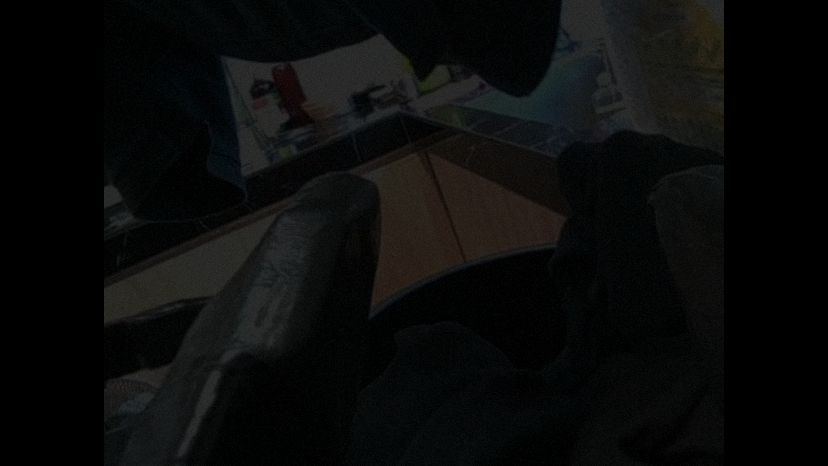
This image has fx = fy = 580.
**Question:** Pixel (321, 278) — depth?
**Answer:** approx. 6.5 cm

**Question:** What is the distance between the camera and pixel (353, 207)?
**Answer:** approx. 7.7 cm

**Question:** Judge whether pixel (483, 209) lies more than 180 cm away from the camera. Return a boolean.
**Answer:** false

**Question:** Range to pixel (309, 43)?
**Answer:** approx. 43.0 cm

